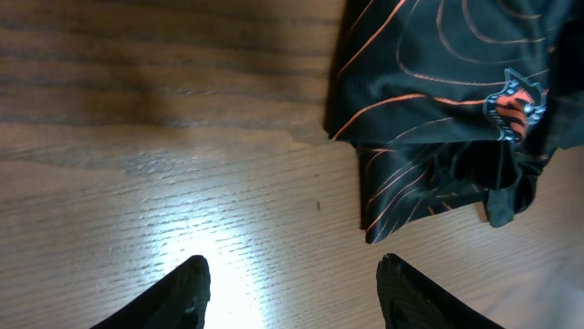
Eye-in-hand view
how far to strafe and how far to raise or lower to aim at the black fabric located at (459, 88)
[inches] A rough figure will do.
Right by 3 inches / up by 2 inches
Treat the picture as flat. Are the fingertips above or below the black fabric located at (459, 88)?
Below
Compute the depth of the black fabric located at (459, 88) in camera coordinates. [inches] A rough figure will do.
Roughly 5 inches
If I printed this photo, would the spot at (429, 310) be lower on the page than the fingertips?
Yes
